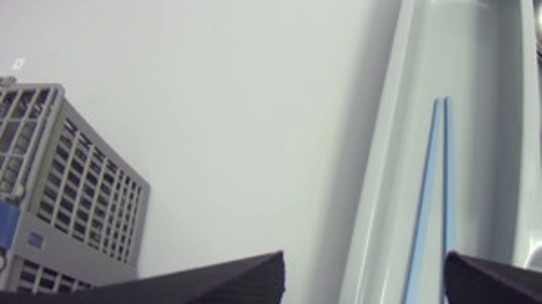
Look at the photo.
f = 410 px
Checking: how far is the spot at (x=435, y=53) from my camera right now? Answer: approximately 29.1 centimetres
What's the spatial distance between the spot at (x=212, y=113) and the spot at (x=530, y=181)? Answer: approximately 22.3 centimetres
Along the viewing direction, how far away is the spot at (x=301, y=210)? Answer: approximately 25.9 centimetres
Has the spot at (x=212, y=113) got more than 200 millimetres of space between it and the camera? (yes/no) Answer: yes
